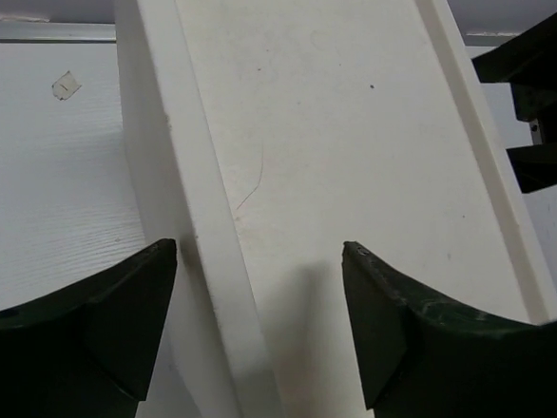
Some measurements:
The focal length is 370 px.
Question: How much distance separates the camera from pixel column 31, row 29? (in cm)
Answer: About 38.8cm.

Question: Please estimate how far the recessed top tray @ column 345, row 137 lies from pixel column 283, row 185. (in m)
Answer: About 0.046m.

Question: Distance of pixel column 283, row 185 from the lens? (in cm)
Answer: About 17.1cm.

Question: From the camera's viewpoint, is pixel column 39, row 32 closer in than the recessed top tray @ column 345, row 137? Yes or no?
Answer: No.

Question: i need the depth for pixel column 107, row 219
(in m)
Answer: About 0.370m.

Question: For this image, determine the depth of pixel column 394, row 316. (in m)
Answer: About 0.084m.

